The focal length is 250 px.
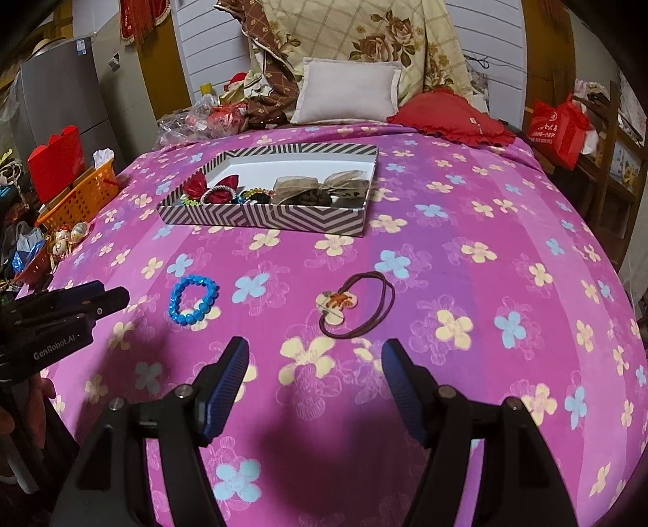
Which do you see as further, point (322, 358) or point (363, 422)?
point (322, 358)

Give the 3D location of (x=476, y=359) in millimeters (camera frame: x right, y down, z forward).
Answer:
(132, 66, 159)

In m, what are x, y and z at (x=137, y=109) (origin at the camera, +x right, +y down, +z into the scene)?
(-1.214, -1.161, 1.091)

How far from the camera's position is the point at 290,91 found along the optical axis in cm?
81.4

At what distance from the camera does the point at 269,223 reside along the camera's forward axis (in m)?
0.297

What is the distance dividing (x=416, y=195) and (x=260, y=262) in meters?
0.240

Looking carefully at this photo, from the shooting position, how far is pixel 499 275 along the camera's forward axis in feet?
0.692

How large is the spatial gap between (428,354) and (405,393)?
10.7cm

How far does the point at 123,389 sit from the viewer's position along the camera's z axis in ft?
0.561

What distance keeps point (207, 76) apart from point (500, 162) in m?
1.394

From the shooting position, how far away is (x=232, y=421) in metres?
0.154

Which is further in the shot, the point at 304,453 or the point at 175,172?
the point at 175,172

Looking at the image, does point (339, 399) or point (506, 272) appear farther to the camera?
point (506, 272)

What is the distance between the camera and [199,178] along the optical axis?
0.380 meters

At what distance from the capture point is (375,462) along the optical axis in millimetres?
124

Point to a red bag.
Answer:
(563, 126)

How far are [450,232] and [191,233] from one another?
0.351 meters

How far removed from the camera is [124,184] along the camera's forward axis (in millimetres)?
614
